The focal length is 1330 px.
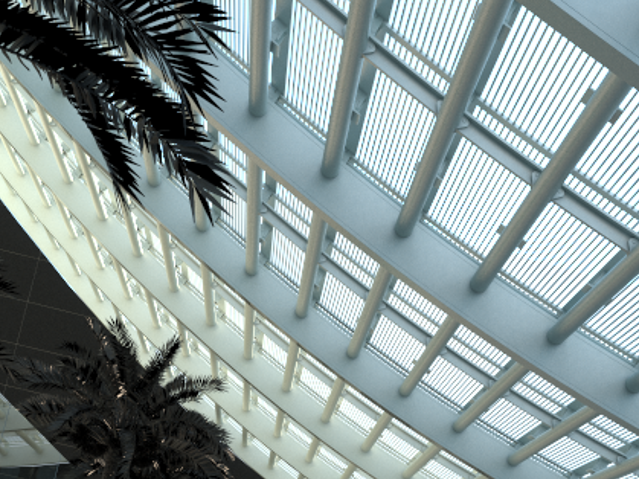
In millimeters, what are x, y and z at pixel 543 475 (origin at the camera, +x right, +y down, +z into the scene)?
(3324, 3431, 19405)

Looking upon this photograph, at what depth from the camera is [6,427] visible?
32.8 ft

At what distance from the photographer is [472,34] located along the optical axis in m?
9.62

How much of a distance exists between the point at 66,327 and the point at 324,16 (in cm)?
2857

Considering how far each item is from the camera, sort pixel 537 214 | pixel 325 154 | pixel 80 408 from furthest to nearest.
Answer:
pixel 80 408 → pixel 325 154 → pixel 537 214

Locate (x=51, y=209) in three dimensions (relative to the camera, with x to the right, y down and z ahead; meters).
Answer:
(-6.33, -0.62, 32.73)

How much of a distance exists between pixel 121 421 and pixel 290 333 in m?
7.82

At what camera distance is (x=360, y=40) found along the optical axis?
11.0 m

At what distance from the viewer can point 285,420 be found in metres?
30.1

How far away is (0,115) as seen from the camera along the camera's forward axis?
88.2 feet

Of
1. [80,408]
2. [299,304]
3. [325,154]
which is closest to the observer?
[325,154]

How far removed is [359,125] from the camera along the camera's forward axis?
13483mm

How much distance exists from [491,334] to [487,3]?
5208 millimetres

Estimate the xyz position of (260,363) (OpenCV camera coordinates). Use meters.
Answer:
(-1.15, 2.37, 25.80)

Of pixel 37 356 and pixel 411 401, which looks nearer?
pixel 411 401

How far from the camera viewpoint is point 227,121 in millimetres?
14151

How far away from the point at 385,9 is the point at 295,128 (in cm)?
317

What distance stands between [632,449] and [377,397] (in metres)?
4.33

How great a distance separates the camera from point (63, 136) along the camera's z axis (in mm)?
23740

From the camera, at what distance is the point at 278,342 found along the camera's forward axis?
22954 mm

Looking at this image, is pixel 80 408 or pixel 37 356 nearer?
pixel 80 408

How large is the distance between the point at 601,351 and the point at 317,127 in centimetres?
372
